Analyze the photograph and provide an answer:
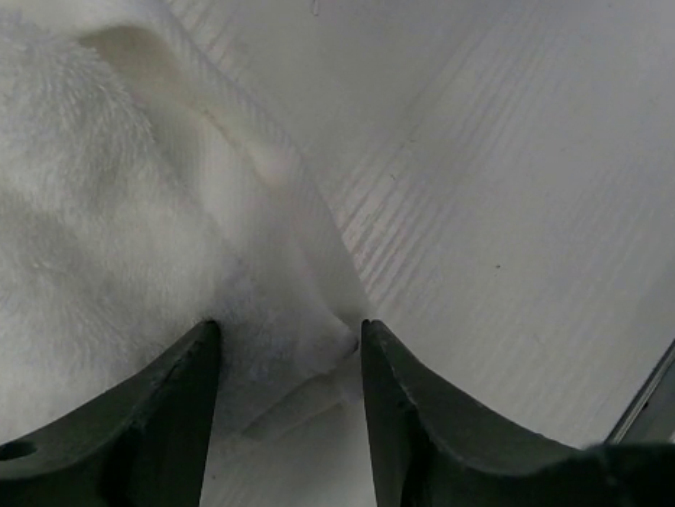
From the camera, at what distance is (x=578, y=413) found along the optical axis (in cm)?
17.4

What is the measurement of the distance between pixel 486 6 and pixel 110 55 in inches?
3.95

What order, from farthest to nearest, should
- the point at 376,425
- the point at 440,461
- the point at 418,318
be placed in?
the point at 418,318, the point at 376,425, the point at 440,461

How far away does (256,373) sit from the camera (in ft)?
0.495

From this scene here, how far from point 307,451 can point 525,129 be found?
0.361 feet

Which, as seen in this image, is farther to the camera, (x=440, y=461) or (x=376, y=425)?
(x=376, y=425)

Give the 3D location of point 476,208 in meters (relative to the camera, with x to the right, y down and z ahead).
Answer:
(0.039, -0.013, 0.160)

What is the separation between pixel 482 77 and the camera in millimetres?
155

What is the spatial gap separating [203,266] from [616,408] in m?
0.133

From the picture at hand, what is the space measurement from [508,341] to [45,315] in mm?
128

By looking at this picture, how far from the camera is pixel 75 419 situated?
3.37 inches

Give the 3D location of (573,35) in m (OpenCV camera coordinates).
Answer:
(0.067, -0.062, 0.158)

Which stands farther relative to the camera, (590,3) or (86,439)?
(590,3)

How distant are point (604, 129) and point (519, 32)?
38mm

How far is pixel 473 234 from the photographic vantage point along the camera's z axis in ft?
0.528

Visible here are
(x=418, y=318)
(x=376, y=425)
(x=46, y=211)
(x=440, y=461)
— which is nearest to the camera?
(x=440, y=461)

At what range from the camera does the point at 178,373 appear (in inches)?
4.16

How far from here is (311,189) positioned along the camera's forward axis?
15.1 cm

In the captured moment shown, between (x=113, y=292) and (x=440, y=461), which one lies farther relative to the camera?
(x=113, y=292)

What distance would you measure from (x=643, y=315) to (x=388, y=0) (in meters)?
0.121

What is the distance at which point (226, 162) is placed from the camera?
0.146 metres

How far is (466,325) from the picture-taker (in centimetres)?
16.4

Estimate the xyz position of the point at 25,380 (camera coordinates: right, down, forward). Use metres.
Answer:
(-0.082, 0.033, 0.145)
